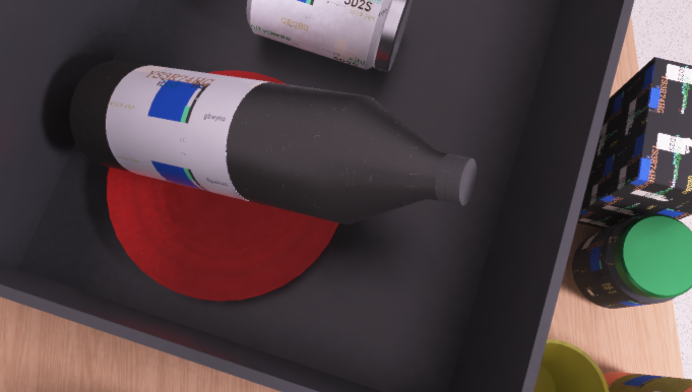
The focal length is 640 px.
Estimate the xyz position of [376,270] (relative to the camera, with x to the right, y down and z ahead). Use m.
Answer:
(0.027, 0.067, 0.569)

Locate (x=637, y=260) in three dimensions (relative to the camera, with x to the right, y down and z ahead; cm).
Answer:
(21.9, 4.9, 47.2)

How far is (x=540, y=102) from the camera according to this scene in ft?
1.837

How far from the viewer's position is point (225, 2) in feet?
2.057

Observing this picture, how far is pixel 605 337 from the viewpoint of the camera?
56.0cm

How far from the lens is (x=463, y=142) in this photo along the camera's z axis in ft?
1.958

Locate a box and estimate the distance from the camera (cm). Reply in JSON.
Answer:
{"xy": [665, 145], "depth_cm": 44.1}

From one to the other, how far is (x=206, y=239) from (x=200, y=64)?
0.555ft

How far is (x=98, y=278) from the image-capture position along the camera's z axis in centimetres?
56.6

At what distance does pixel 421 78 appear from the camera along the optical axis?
611 mm

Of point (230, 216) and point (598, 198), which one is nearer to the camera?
point (598, 198)

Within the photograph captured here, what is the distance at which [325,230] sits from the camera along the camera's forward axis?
0.558 metres

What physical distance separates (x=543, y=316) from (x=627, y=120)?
0.211m

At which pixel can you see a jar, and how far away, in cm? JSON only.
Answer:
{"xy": [638, 262], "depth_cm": 47.2}

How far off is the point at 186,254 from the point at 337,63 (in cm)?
22.7

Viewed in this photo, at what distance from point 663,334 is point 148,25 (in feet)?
1.822

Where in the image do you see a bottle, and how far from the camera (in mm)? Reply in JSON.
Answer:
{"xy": [261, 141], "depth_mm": 418}

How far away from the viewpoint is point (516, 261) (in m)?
0.449
